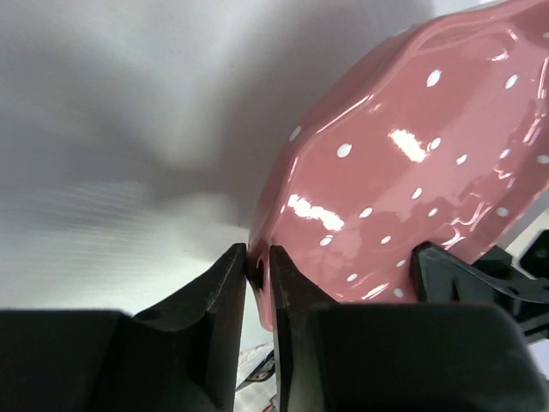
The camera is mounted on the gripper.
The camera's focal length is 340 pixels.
**camera to point 109,285 distance pls
Answer in a sentence.**
The distance from the camera to point 109,285 is 16.4 cm.

**camera to point 501,42 distance pls
Answer in a sentence.**
The distance from the camera to point 501,42 is 12.6 cm.

**camera to point 178,310 distance pls
Answer in a sentence.**
The distance from the camera to point 178,310 is 7.5 cm.

**camera to point 208,72 distance pls
Answer in a sentence.**
The distance from the camera to point 208,72 is 12.1 cm.

